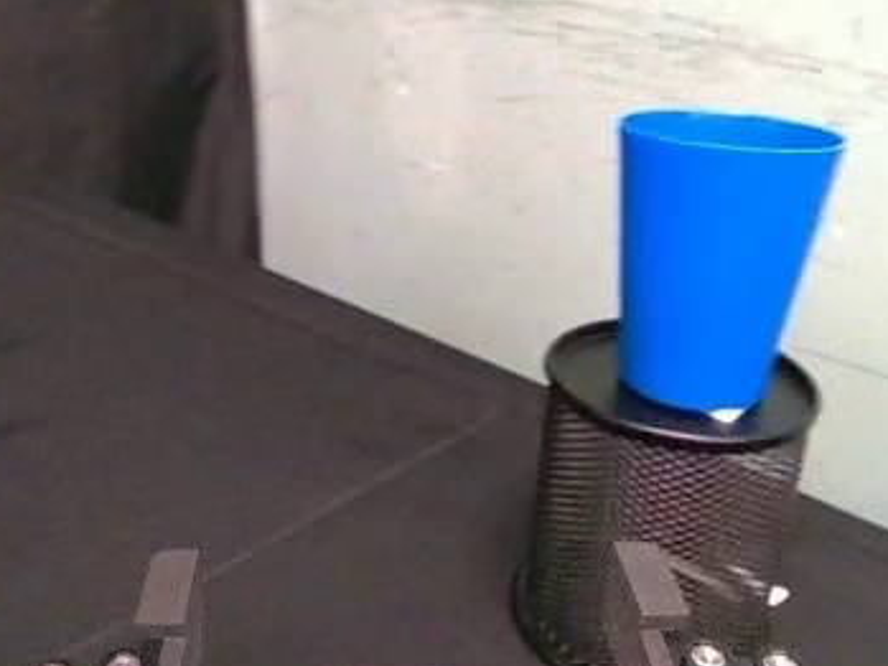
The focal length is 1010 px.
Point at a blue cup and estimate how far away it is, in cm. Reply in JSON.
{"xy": [726, 191], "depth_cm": 27.2}
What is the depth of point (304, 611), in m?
0.36
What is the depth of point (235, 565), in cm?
37.8
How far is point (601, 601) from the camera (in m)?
0.32
